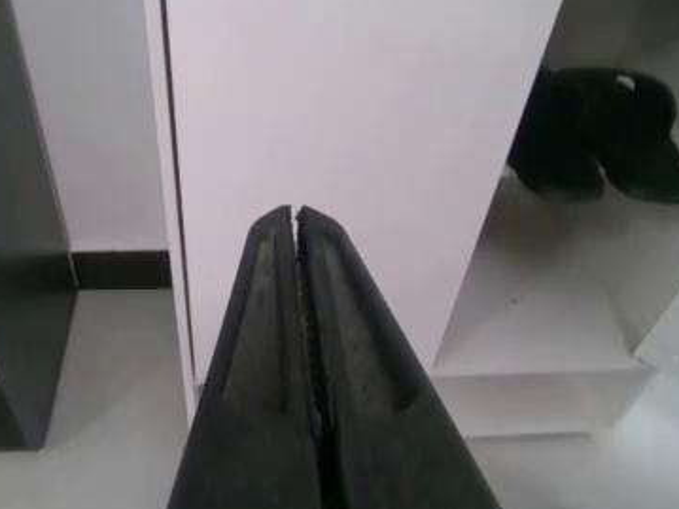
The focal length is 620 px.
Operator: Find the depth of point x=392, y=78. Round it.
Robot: About 37 cm.
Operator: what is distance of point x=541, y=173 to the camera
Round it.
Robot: About 49 cm.
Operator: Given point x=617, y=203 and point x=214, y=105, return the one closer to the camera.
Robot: Point x=214, y=105.
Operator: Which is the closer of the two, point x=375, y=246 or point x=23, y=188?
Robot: Point x=375, y=246.
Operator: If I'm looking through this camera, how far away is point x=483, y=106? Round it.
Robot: About 40 cm.
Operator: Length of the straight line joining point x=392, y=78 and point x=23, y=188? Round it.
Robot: About 39 cm.
